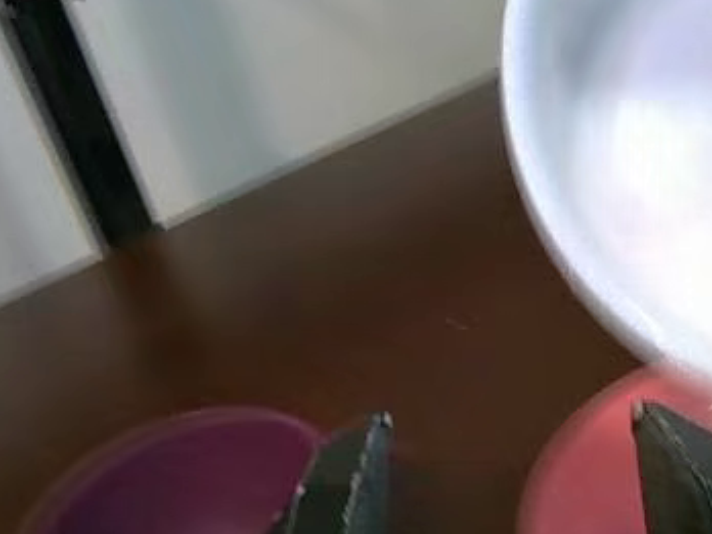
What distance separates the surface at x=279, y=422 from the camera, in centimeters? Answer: 28.9
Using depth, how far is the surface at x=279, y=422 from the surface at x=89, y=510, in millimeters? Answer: 69
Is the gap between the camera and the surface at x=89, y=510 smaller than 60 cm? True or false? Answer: True.
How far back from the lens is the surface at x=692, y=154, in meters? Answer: 0.193
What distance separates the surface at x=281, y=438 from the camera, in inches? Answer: 11.5
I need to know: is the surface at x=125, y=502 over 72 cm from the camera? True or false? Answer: False.
